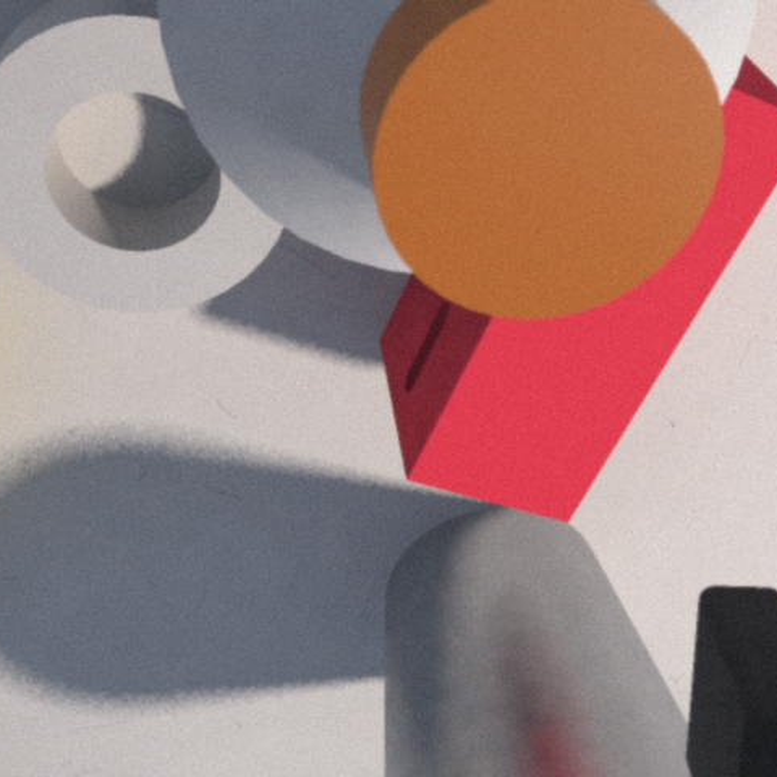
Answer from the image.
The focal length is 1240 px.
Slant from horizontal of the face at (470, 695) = 84°
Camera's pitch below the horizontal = 55°
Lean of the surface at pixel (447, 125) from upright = 90°
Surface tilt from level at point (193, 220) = 89°
